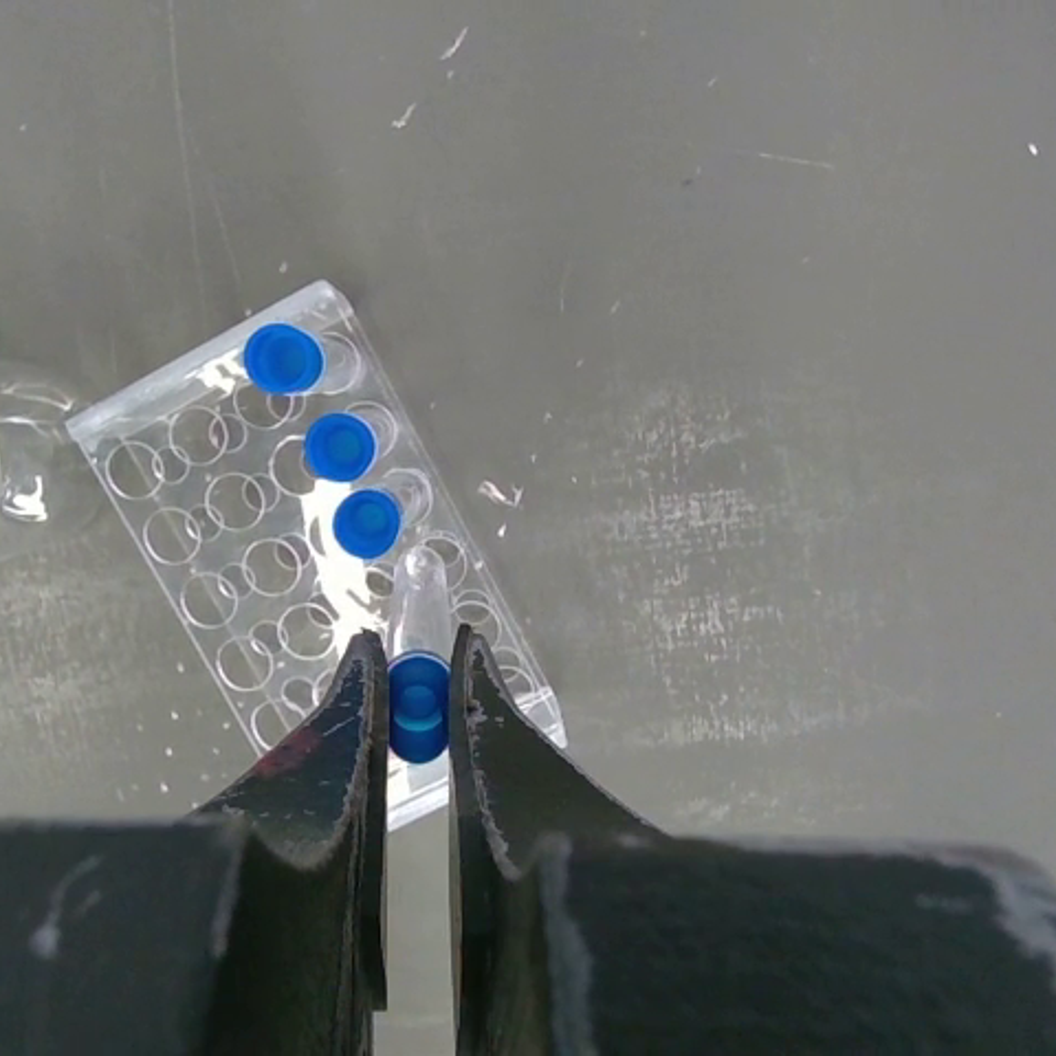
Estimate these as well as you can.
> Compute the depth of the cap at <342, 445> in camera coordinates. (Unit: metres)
roughly 0.16 metres
